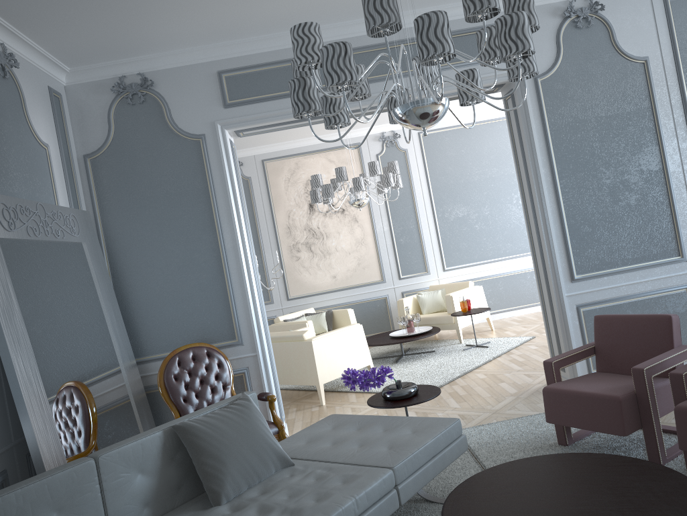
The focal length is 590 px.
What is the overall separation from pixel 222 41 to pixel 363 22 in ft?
3.14

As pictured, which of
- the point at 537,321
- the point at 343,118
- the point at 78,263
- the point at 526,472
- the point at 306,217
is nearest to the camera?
the point at 526,472

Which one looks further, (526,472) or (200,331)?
(200,331)

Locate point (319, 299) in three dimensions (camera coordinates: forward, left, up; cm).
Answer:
(766, 32, -67)

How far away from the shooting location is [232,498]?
230cm

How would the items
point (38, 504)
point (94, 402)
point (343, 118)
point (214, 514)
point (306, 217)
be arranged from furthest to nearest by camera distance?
point (306, 217) → point (94, 402) → point (343, 118) → point (214, 514) → point (38, 504)

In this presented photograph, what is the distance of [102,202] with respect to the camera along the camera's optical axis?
3.99 meters

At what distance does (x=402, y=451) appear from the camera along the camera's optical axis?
2490 mm

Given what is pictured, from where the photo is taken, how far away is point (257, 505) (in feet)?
7.18

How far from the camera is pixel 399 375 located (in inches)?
218

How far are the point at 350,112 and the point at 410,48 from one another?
225cm

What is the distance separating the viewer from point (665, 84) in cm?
414

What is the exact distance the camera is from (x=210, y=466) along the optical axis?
7.53 feet

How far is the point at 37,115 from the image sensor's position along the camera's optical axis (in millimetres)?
3479

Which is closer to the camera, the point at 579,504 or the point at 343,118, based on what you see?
the point at 579,504

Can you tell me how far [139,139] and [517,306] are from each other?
17.8ft

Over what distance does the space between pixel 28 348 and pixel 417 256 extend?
5.60 metres

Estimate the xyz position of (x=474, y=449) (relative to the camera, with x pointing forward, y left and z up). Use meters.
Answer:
(3.34, -0.74, -1.13)

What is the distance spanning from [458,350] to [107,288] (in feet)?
12.1

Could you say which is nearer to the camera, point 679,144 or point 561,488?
point 561,488

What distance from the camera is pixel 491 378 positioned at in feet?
15.9

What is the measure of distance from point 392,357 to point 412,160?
8.82ft

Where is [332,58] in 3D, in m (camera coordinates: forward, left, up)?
(2.00, 0.04, 0.63)
